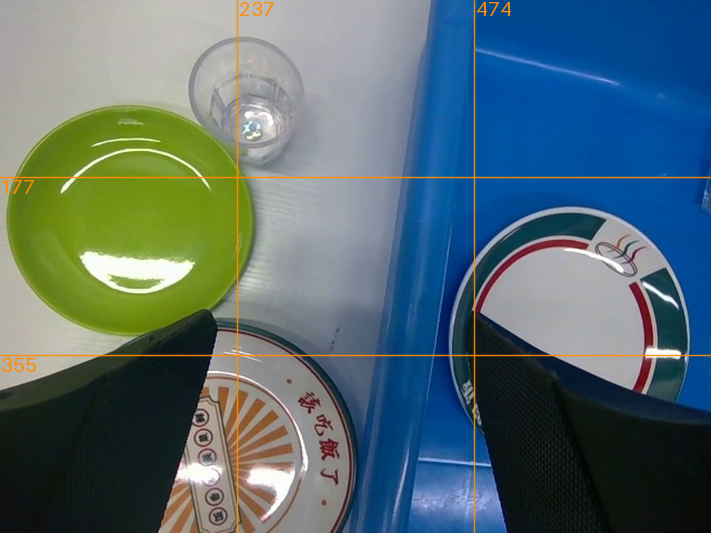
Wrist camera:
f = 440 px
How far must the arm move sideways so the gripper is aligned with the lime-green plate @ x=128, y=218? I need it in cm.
15.0 to the left
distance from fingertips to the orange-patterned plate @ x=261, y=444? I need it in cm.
19.9
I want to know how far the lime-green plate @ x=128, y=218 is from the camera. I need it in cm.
29.5
